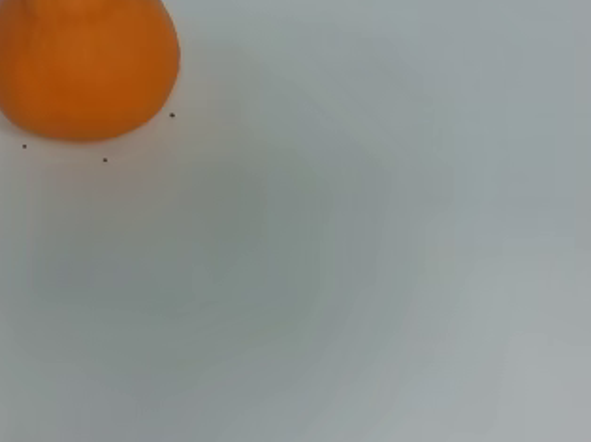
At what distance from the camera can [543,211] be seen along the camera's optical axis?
46.2 cm

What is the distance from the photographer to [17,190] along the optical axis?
1.474 feet

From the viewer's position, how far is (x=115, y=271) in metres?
0.427

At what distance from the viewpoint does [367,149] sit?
47.7cm

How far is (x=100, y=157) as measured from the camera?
1.523ft

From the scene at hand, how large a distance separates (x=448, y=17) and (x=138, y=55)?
16.8cm

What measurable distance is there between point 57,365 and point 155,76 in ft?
0.405

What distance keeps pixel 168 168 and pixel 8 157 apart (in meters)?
0.067

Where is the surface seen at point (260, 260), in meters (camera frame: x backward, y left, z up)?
(-0.436, 0.013, -0.015)

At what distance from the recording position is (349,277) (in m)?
0.434

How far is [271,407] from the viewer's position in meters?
0.396

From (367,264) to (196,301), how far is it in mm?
68

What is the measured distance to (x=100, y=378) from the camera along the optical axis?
398 mm

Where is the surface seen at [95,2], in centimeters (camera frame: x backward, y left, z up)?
(-42.1, 7.6, 8.3)

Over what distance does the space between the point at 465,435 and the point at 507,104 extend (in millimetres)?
164

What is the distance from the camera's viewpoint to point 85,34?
42.4 cm

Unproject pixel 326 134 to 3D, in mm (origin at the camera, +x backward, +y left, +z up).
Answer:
(-481, -13, 37)

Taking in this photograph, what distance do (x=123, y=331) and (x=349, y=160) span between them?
0.123 m
